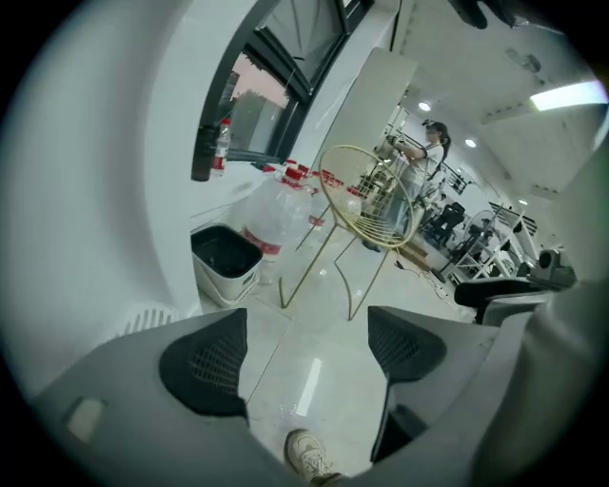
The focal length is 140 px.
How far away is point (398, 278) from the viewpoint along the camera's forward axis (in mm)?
1347

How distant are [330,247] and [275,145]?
43.21 inches

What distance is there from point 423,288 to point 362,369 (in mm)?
1489

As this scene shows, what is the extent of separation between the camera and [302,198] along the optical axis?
500mm

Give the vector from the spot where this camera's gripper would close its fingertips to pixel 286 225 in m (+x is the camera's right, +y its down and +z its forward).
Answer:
(-0.077, -0.109, 0.402)

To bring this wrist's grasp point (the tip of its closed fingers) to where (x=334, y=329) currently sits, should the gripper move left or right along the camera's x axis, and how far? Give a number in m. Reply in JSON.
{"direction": "right", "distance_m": 0.130}

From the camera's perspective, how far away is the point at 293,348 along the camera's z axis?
1.627 feet

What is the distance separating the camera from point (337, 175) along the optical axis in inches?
48.13

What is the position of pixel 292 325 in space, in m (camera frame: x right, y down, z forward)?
(-0.060, 0.370, 0.576)

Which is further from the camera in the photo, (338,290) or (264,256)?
(338,290)

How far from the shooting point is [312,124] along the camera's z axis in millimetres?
1066

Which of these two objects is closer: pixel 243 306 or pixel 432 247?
pixel 243 306

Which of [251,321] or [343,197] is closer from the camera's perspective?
[251,321]

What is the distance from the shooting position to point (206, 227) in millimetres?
493

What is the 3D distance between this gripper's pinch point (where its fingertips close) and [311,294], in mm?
693

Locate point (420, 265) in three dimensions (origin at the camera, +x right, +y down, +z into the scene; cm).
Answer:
(183.2, 39.5, 195.2)

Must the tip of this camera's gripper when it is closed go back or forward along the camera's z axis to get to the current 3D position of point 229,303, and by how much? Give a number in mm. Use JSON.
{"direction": "forward", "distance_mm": 332}

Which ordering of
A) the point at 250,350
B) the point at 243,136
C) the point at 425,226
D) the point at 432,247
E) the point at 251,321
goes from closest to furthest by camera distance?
the point at 250,350 < the point at 251,321 < the point at 243,136 < the point at 432,247 < the point at 425,226

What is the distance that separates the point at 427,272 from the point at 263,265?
8.378 ft

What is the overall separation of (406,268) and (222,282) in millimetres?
2025

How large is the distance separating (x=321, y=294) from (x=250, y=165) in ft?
3.087

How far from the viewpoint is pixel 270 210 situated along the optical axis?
0.500 metres

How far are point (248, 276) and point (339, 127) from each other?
1333 millimetres

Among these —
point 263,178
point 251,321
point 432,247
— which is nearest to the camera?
point 251,321

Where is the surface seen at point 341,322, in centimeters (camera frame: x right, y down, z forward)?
(18.1, 42.5, 68.0)

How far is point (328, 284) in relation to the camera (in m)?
0.869

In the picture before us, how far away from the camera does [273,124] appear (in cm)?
104.0
